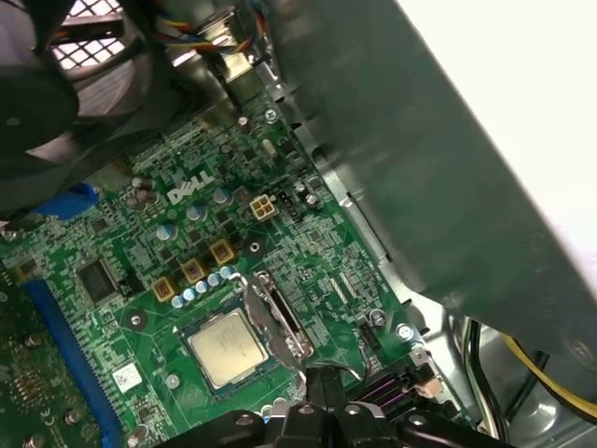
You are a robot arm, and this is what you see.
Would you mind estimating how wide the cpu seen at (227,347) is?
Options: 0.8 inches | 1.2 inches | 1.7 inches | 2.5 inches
1.2 inches

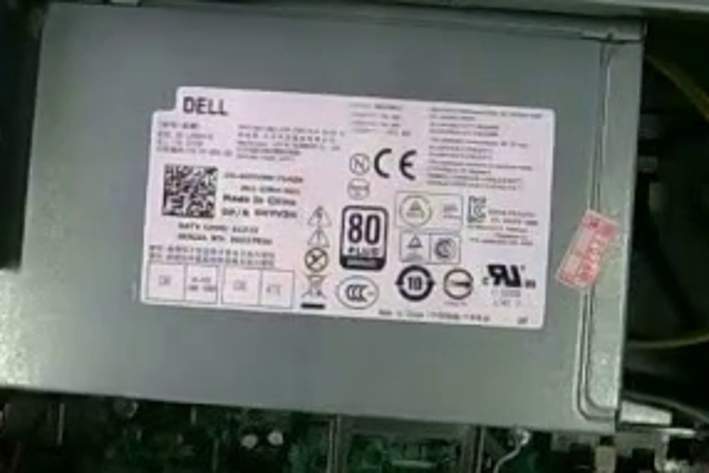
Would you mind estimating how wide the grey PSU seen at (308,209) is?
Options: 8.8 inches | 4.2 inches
4.2 inches

